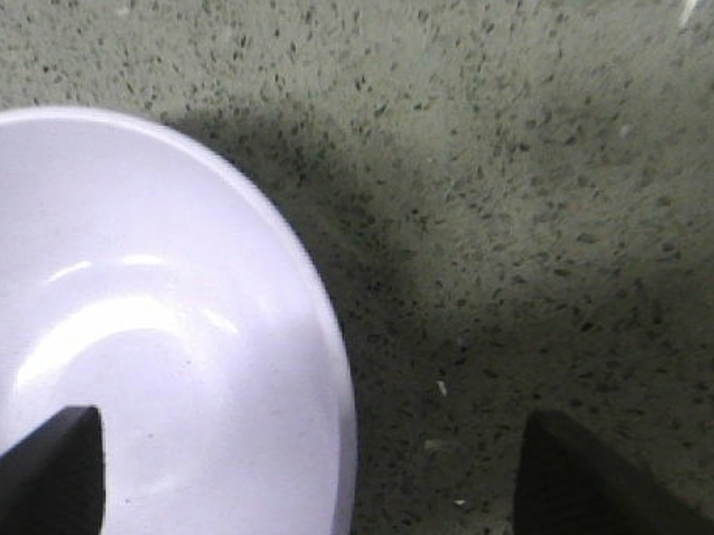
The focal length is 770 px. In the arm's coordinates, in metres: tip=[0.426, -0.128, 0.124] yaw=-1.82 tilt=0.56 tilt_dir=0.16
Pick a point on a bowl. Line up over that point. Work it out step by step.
Bowl: at (42, 262)
Where the gripper would land: (336, 456)
Gap right in the picture ~ -0.082 m
Gap up in the picture ~ 0.041 m
Picture right, in the arm's axes = (cos(yaw), sin(yaw)) = (cos(-1.82), sin(-1.82)) = (-0.247, -0.969)
Picture up, in the arm's axes = (-sin(yaw), cos(yaw)) = (0.969, -0.247)
Move = gap right * picture right + gap up * picture up = -0.082 * (-0.247, -0.969) + 0.041 * (0.969, -0.247) = (0.060, 0.069) m
Target = tip + move = (0.426, -0.128) + (0.060, 0.069) = (0.486, -0.059) m
Length of the move = sqrt(0.060**2 + 0.069**2) = 0.091 m
Lined up to begin with (within 0.02 m)? 0.091 >= 0.02, so no
